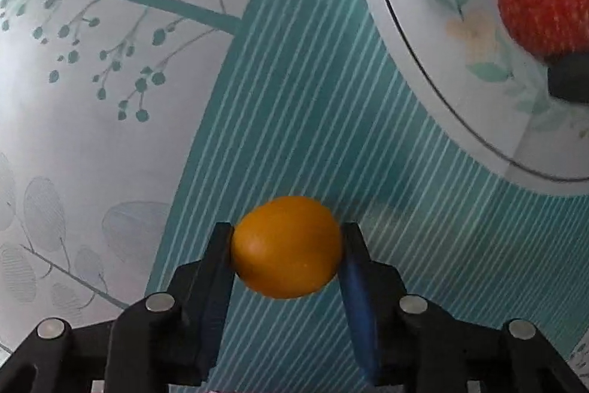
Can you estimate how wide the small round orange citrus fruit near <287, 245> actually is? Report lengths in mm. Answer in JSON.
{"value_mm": 32}
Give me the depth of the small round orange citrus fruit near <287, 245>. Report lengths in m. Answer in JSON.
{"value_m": 0.098}
